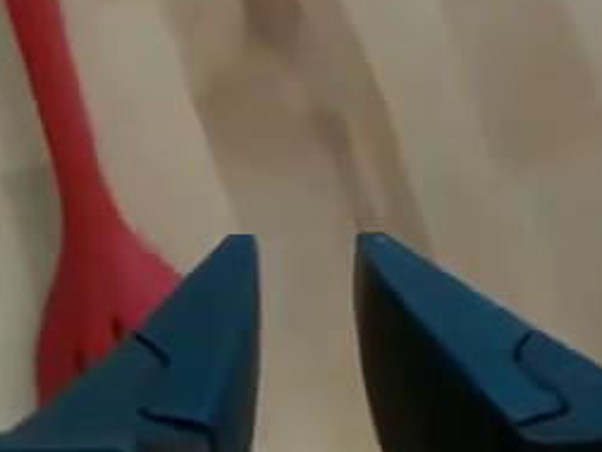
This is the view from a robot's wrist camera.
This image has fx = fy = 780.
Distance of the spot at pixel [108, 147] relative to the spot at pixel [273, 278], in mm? 65
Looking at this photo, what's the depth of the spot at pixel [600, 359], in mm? 258
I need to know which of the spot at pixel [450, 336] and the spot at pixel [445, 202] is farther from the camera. spot at pixel [445, 202]
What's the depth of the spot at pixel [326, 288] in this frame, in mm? 244
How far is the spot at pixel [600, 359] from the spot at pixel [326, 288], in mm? 91
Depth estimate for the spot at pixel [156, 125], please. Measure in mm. 239
